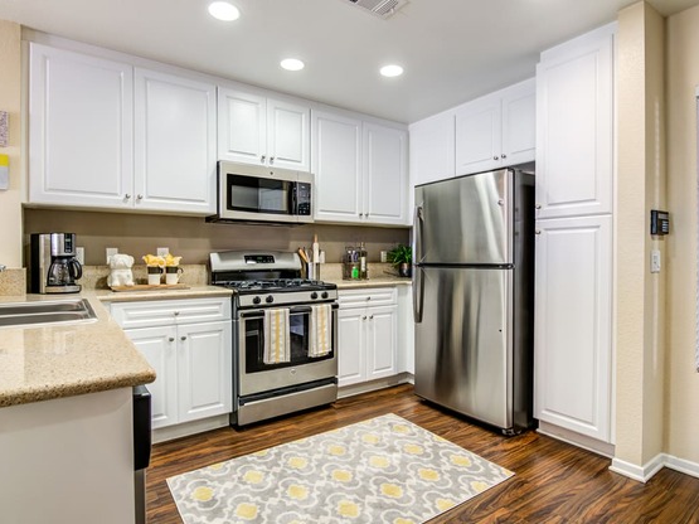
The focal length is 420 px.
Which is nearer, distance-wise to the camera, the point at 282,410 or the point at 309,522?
the point at 309,522

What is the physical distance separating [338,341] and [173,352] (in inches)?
47.4

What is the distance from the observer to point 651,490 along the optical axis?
201 cm

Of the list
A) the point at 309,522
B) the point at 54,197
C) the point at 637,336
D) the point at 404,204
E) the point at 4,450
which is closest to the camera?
the point at 4,450

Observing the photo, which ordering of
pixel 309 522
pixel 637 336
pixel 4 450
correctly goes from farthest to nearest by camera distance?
pixel 637 336
pixel 309 522
pixel 4 450

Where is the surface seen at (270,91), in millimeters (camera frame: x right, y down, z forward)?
(-608, -1318, 3264)

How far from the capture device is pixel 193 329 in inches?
107

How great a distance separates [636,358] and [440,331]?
129 cm

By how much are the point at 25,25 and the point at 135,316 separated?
176cm

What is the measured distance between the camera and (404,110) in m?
3.69

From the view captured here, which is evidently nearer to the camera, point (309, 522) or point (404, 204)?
point (309, 522)

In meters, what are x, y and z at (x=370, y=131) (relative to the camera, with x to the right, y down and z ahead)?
(0.20, -1.19, 3.82)

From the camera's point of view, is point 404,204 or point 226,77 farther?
point 404,204

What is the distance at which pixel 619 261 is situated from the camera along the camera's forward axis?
2228mm

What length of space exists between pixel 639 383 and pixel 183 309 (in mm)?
2635

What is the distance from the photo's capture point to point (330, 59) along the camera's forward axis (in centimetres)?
276

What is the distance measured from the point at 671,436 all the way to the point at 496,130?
2.28 metres

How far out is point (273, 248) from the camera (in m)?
3.64

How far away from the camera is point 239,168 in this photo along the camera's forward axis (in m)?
3.09

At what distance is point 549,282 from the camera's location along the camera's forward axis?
2.61 metres

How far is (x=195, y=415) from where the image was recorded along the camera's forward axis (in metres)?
2.73

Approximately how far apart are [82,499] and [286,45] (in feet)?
8.17

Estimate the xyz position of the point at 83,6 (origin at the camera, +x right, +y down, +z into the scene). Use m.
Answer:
(-1.37, -1.32, 2.22)
